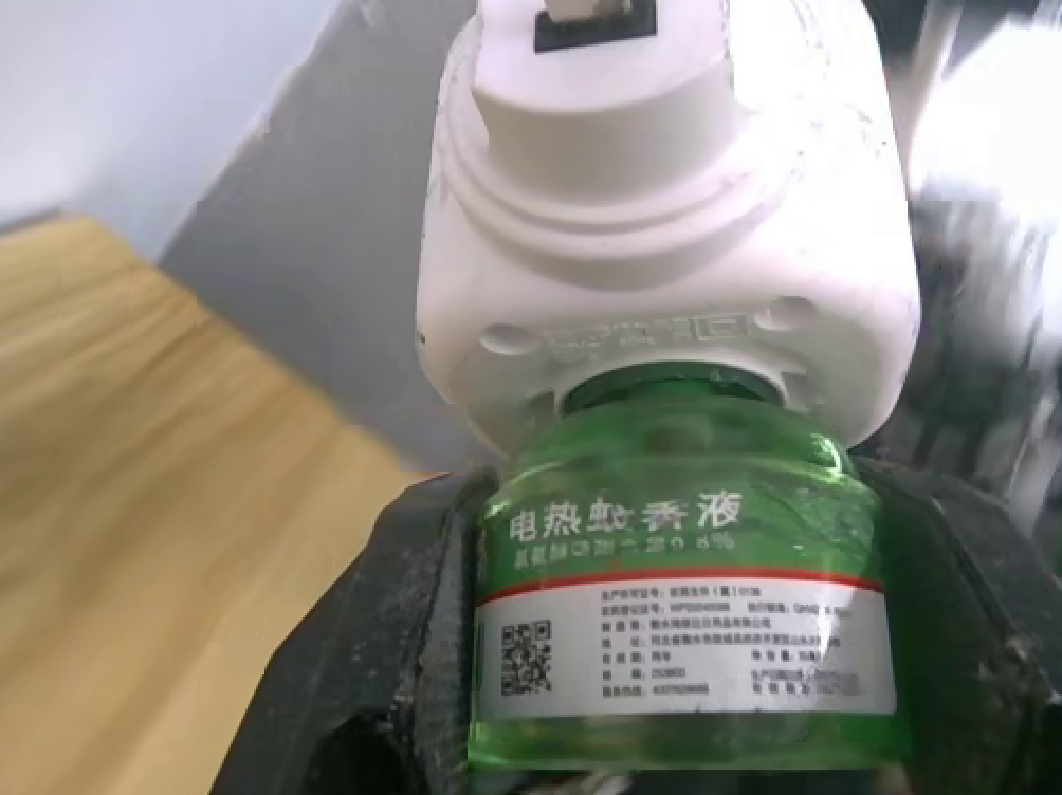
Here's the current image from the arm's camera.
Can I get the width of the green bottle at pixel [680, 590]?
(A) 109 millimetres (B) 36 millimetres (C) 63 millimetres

B

